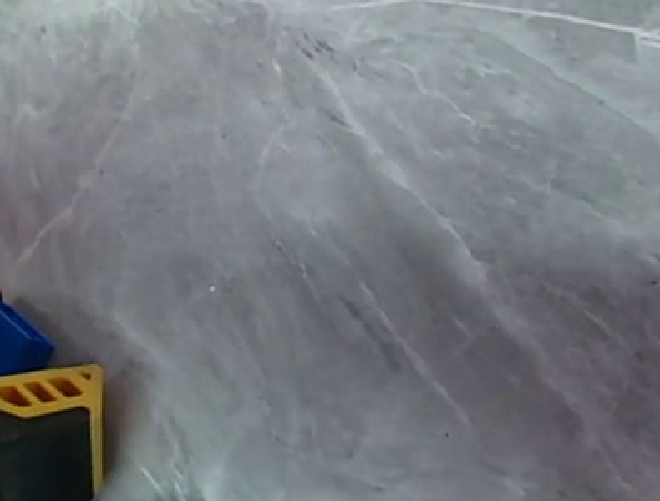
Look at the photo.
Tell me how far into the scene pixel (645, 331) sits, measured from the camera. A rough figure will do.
That's 0.18m.
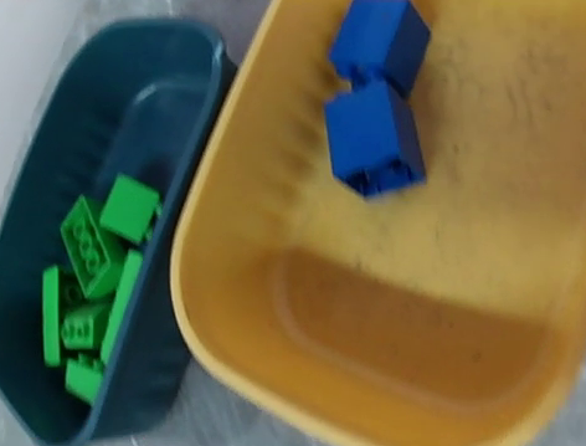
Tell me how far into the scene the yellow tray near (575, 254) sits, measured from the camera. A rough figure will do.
That's 0.19m.
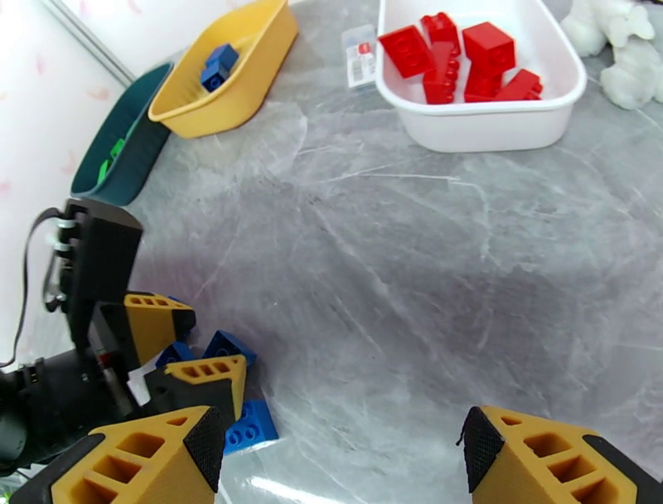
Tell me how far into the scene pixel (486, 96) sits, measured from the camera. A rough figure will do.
That's 0.24m.
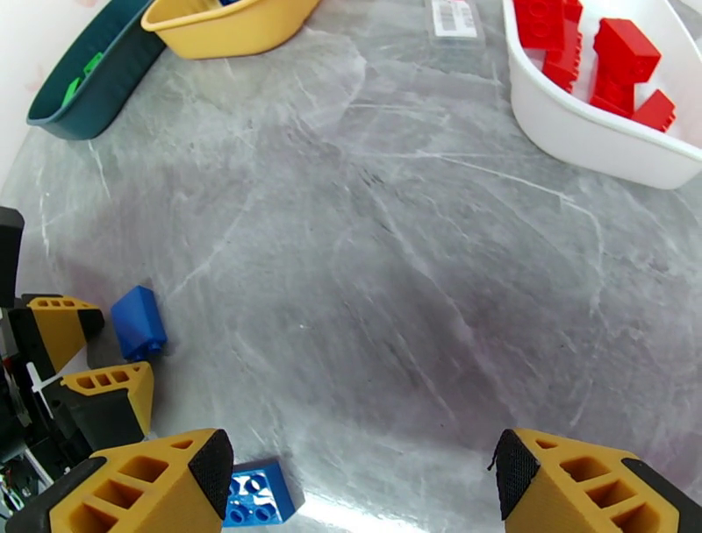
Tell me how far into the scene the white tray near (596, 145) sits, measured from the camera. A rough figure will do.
That's 0.15m.
